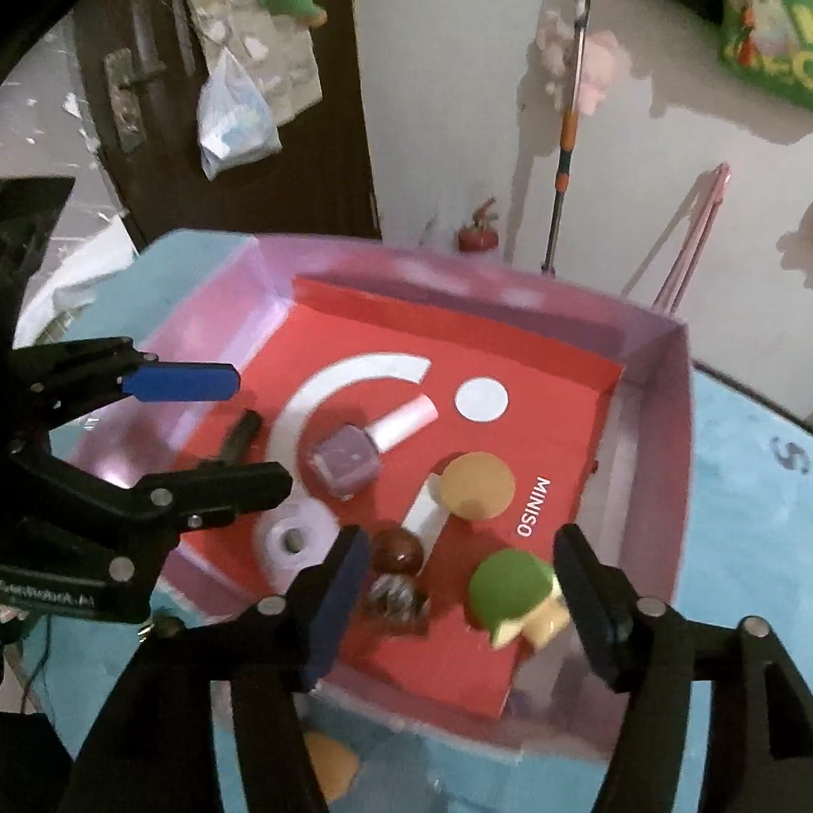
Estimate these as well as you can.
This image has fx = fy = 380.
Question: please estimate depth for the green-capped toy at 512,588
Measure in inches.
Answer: 6.0

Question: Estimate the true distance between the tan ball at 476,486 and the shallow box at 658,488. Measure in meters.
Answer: 0.091

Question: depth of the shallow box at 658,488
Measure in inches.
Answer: 6.5

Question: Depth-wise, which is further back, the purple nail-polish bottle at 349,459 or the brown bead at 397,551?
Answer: purple nail-polish bottle

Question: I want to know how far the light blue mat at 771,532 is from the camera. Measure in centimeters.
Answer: 18.8

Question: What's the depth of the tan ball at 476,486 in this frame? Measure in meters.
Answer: 0.193

